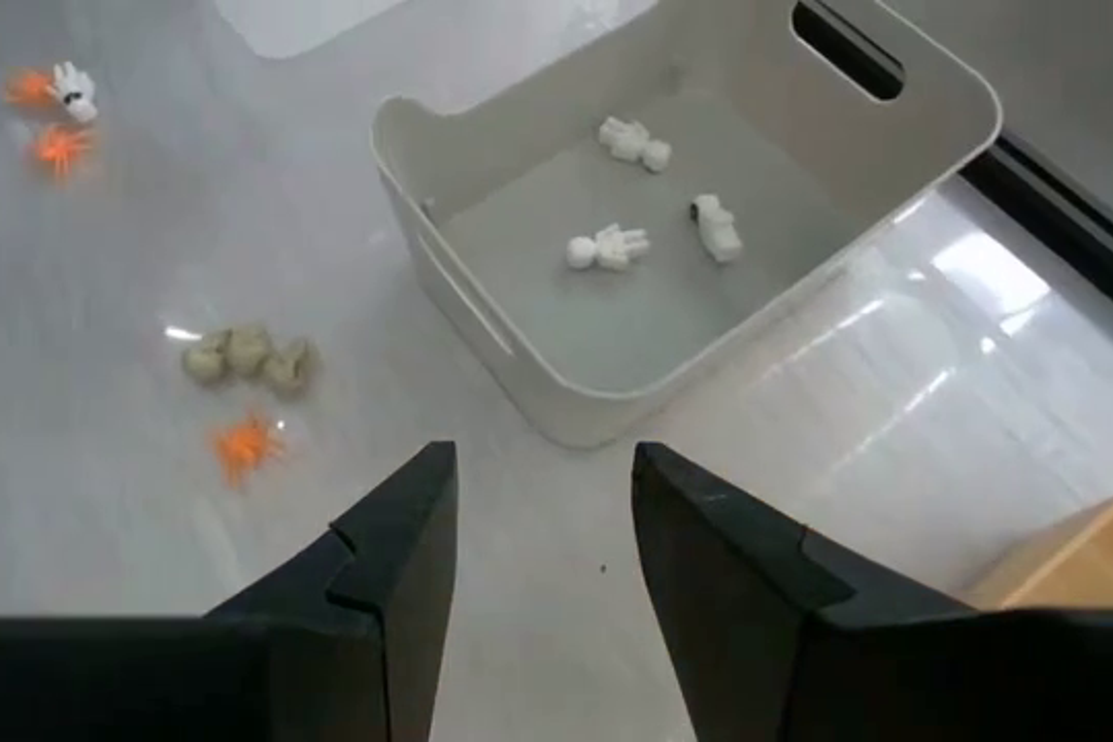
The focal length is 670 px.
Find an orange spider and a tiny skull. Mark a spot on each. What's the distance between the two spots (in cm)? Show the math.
Orange spider: pixel (246, 444), depth ≈ 26.2 cm
Tiny skull: pixel (73, 83), depth ≈ 32.3 cm
Difference in the image plane ≈ 20.0 cm
Depth difference = 32.3 − 26.2 = 6.1 cm
Distance = √(difference in the image plane² + depth difference²) = √(20.0² + 6.1²) = 20.9 cm
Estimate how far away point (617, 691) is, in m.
0.23
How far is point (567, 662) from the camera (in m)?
0.23
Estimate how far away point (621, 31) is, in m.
0.28
